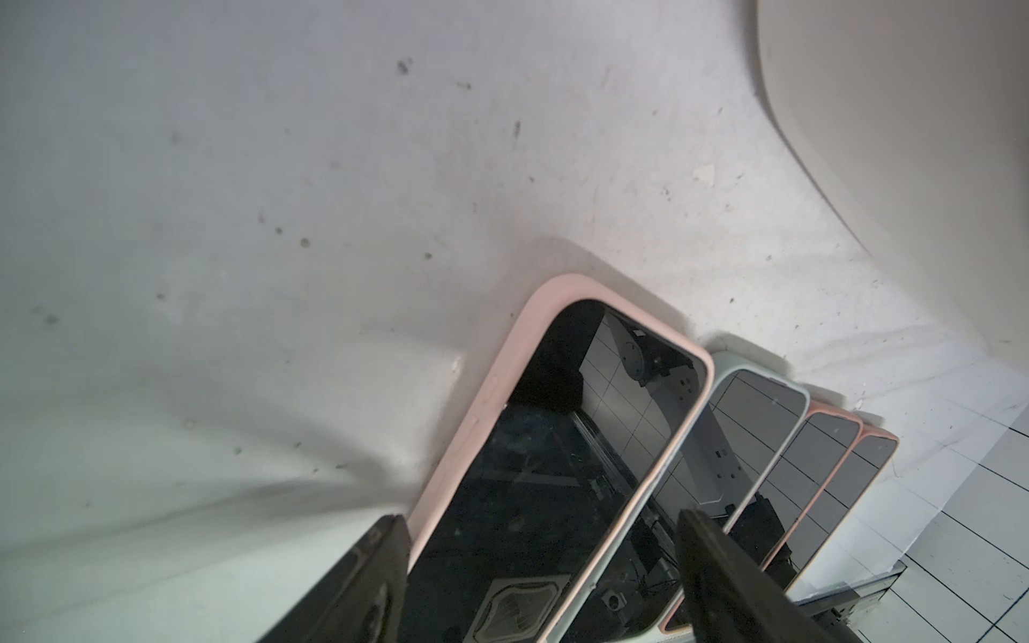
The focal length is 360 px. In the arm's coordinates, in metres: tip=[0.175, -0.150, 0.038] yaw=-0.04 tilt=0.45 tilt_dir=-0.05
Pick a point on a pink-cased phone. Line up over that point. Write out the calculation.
Pink-cased phone: at (557, 472)
Where the gripper would land: (505, 477)
Gap right in the picture ≈ 0.017 m
Gap up in the picture ≈ -0.005 m
Picture right, in the arm's axes = (cos(yaw), sin(yaw)) = (cos(-0.04), sin(-0.04)) = (0.999, -0.040)
Picture up, in the arm's axes = (-sin(yaw), cos(yaw)) = (0.040, 0.999)
Move = gap right × picture right + gap up × picture up = 0.017 × (0.999, -0.040) + (-0.005) × (0.040, 0.999) = (0.017, -0.006) m
Goal = tip + move = (0.175, -0.150) + (0.017, -0.006) = (0.192, -0.156) m
Length of the move = √(0.017² + (-0.006)²) = 0.018 m
Lined up to begin with (within 0.02 m)? 0.018 < 0.02, so yes
